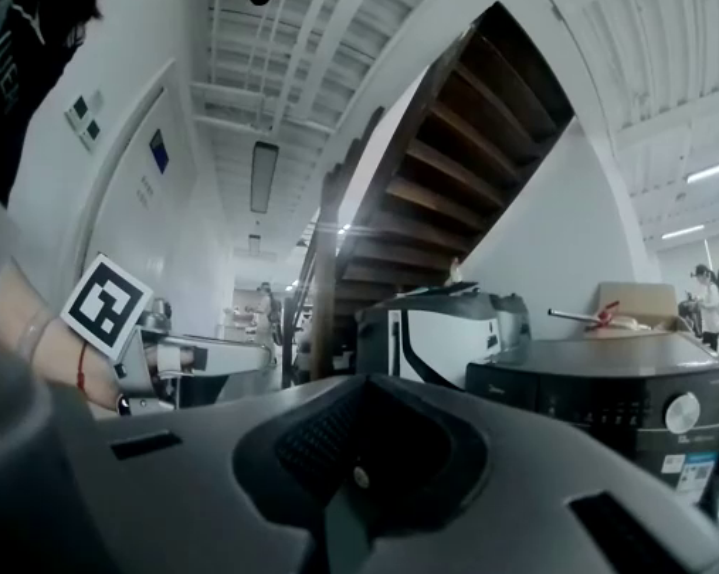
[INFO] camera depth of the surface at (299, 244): 4.10 meters
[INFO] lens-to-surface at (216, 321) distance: 3.36 meters
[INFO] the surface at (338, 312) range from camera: 2.01 meters
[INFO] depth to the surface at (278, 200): 2.81 meters
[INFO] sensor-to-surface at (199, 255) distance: 2.21 meters
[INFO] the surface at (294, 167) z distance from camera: 2.17 meters
